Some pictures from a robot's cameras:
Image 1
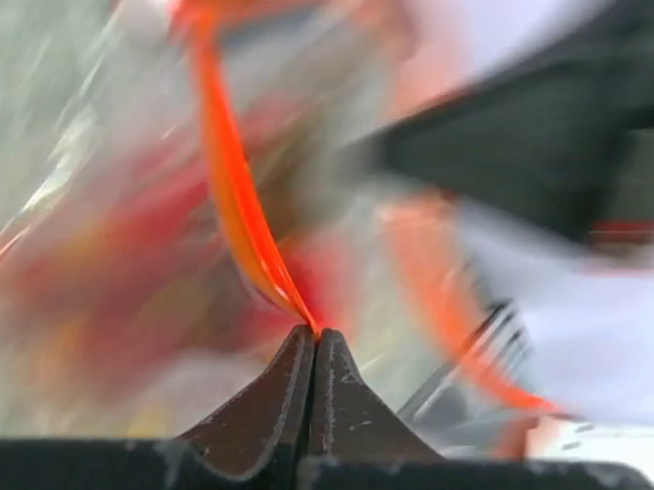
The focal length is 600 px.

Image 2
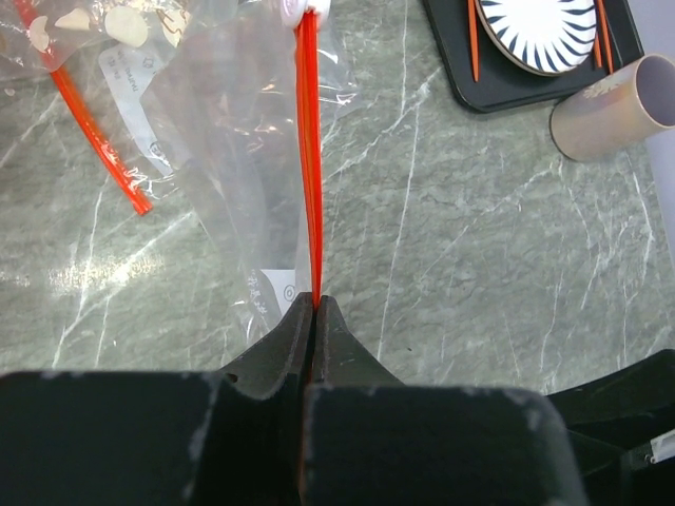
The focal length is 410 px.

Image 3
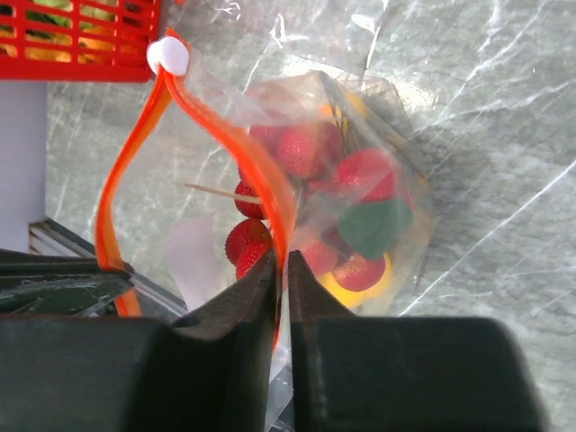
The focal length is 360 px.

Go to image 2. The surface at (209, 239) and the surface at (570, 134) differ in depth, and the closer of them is the surface at (209, 239).
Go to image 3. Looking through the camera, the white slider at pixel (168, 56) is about 0.156 m away.
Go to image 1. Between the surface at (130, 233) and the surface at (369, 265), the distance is 0.271 m.
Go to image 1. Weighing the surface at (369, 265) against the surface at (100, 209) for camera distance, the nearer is the surface at (100, 209).
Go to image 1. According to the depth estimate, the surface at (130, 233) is 0.448 m from the camera.
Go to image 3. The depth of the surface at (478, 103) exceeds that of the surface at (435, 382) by 0.267 m.
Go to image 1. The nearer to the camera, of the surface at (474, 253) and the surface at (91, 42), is the surface at (91, 42).
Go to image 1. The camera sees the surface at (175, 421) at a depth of 0.442 m.
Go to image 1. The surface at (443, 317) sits 0.723 m from the camera.
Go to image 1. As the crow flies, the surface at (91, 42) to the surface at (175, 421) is 0.291 m.
